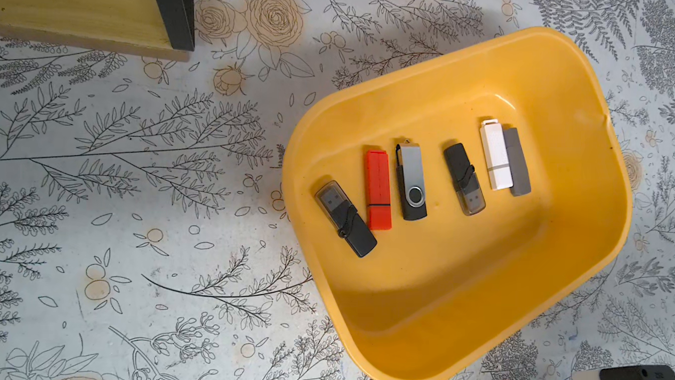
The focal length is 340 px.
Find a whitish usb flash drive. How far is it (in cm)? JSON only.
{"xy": [493, 136], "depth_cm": 28.3}
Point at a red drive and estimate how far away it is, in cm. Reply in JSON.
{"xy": [376, 159], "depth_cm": 24.9}
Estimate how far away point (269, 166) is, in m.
0.233
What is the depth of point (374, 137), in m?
0.256
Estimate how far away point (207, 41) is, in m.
0.223
